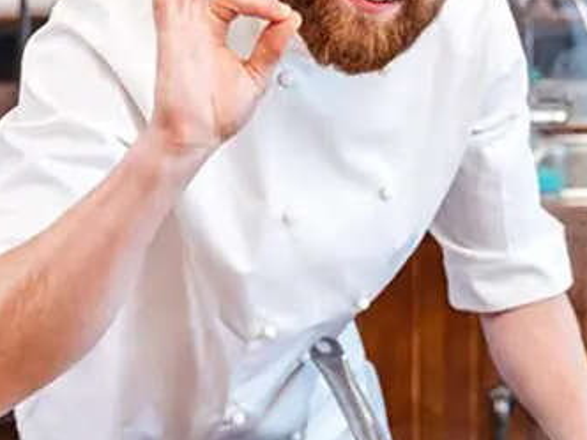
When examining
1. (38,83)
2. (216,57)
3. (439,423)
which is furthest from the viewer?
(439,423)

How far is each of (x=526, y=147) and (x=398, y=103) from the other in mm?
262

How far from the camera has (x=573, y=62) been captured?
4.79m

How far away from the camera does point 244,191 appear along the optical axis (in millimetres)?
2580

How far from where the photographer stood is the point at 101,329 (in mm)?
2119

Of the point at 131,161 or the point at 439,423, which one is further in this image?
the point at 439,423

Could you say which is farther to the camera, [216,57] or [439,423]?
[439,423]

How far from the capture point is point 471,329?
4.05 m

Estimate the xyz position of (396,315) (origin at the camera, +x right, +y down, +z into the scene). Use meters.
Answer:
(0.22, 0.20, 4.05)

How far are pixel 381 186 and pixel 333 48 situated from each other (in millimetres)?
337

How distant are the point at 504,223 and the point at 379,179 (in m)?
0.24

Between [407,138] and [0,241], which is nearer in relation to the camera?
[0,241]

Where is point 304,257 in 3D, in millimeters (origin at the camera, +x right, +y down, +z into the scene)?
(16, 50, 2605)

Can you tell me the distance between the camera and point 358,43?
2.36 meters

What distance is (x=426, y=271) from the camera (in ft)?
13.2

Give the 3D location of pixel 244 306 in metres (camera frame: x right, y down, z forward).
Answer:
(-0.06, 0.12, 2.59)

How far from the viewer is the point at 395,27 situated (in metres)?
2.34

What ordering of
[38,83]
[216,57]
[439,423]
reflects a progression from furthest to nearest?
[439,423]
[38,83]
[216,57]

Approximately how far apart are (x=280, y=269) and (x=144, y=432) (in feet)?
1.01

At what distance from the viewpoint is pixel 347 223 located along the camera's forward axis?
2634 mm

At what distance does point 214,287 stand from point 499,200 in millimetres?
470

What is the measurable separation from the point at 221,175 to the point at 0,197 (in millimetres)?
374

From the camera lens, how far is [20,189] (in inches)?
90.4
